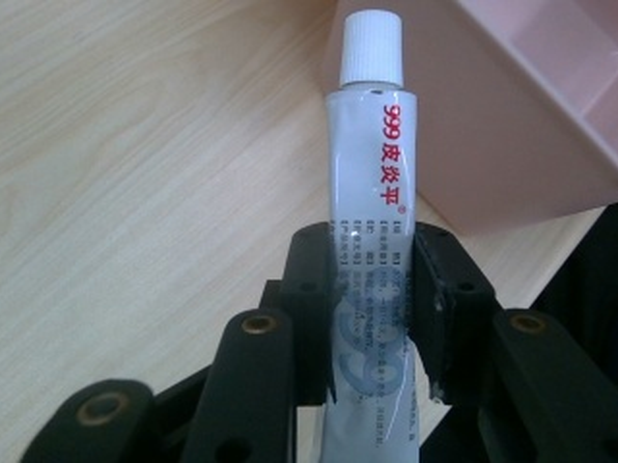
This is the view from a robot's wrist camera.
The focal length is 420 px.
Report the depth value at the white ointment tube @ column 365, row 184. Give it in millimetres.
About 96 mm.
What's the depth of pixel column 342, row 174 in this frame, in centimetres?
About 9.7 cm.
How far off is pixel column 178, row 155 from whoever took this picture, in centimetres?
About 23.9 cm.
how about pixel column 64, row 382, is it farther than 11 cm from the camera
Yes.
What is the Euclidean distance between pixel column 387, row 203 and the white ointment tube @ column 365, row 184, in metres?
About 0.007 m.
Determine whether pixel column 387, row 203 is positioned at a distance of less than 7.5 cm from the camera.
No.
